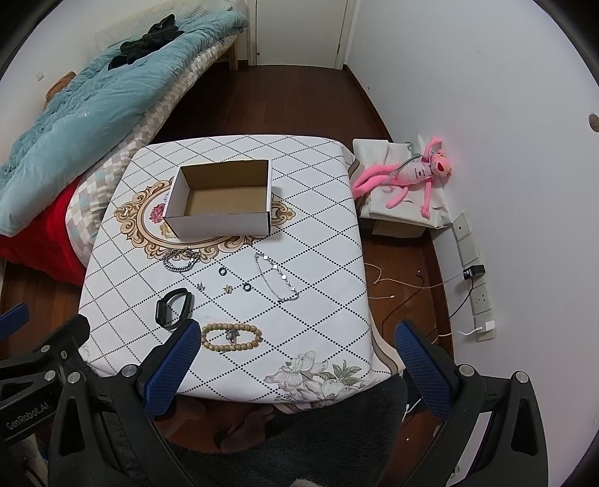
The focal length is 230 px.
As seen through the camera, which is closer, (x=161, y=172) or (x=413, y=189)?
(x=161, y=172)

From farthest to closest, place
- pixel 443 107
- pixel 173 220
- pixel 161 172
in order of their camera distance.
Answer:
pixel 443 107
pixel 161 172
pixel 173 220

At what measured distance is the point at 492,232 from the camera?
1.668 feet

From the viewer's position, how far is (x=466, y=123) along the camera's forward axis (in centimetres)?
53.1

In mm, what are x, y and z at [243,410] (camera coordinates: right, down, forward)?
(-176, 501, 604)

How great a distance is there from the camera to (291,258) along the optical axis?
1.259 feet

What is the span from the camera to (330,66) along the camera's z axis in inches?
66.78

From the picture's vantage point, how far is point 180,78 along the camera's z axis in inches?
27.03

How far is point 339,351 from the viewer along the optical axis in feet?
1.07

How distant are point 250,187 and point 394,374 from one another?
442 mm

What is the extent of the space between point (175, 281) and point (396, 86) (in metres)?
1.35

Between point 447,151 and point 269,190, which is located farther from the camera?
point 447,151

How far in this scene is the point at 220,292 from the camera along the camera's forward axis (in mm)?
350

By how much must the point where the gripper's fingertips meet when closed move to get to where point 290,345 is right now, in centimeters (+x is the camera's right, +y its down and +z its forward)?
(-1.2, 9.8, 19.6)

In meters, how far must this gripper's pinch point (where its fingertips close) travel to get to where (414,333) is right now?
0.07

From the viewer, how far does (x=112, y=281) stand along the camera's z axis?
13.12 inches

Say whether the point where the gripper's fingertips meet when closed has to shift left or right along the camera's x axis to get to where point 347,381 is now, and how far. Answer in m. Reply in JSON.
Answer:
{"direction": "right", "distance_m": 0.074}

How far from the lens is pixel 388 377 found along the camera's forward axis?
0.33 m

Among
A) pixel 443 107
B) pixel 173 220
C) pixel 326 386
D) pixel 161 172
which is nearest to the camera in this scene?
pixel 326 386

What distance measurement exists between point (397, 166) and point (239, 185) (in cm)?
67.0

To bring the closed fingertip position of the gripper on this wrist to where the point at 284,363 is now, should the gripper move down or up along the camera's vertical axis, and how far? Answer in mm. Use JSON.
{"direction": "down", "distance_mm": 123}

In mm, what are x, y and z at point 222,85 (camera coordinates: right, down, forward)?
(-617, -1377, 1435)

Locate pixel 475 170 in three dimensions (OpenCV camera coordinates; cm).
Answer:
(57.5, -27.2, 54.6)

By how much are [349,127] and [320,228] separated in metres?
1.16

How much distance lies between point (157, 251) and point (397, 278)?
0.81 metres

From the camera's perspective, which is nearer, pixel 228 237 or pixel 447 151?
pixel 228 237

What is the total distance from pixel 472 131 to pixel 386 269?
61.9 cm
